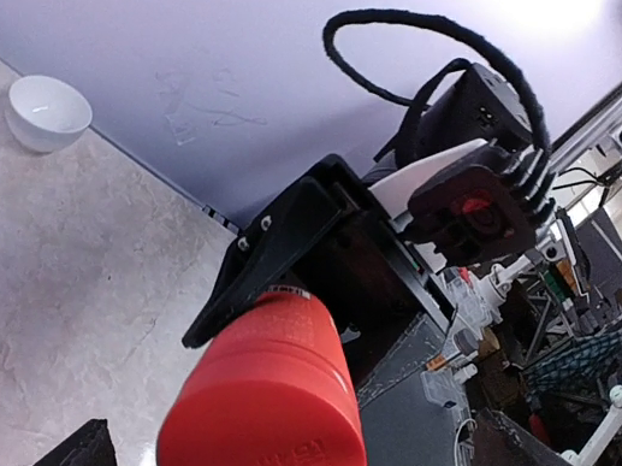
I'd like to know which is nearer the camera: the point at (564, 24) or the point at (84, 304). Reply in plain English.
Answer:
The nearer one is the point at (84, 304).
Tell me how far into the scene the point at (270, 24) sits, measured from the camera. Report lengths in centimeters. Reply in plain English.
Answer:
57.2 cm, roughly.
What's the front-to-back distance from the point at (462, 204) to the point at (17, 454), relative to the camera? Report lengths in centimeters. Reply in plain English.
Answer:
Looks like 11.2 cm.
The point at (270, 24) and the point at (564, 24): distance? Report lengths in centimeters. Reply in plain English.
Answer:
Approximately 46.9 cm.
